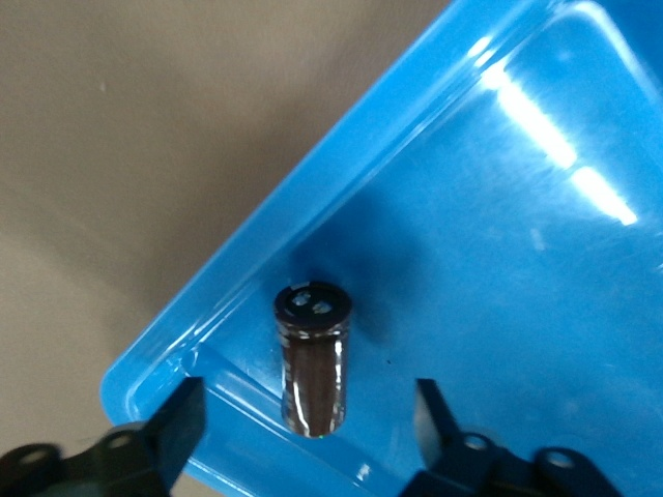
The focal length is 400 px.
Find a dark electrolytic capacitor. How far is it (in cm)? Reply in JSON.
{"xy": [312, 311], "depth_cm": 14.8}
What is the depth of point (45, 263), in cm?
17.4
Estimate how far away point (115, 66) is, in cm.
13.1
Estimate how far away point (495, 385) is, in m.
0.183
